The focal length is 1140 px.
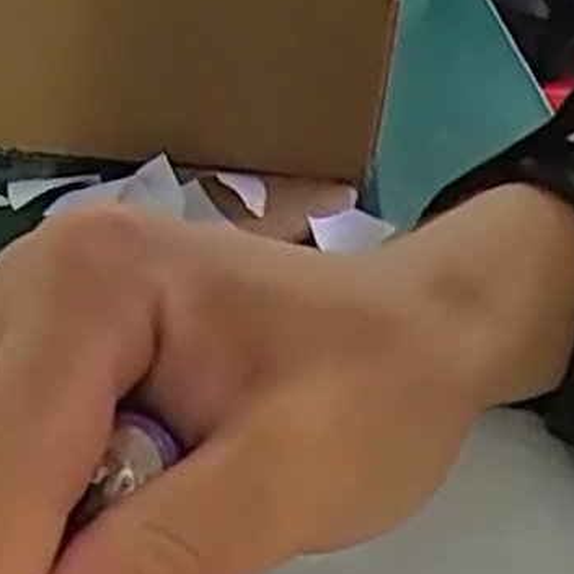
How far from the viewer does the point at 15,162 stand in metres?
0.389

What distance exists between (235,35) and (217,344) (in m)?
0.259

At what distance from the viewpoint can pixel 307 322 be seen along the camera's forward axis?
0.571 ft

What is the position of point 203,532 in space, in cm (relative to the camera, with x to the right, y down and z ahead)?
(-1.1, 3.3, 15.5)

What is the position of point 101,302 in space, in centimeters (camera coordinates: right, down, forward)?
(-2.7, 0.2, 16.4)

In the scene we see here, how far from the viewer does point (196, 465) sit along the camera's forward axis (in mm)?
160

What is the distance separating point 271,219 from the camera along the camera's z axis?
374 millimetres

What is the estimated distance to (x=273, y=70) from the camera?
1.419 feet

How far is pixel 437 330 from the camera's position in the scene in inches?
7.92

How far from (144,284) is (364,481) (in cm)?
4.5

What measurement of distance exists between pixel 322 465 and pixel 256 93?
30.6 cm

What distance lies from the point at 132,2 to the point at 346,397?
26.7 cm

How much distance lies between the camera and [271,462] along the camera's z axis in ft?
0.528

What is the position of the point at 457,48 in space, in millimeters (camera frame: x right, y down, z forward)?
(106, -149, 722)

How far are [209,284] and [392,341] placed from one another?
0.106ft

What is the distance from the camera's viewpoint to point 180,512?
6.12 inches

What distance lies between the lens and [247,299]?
172 millimetres
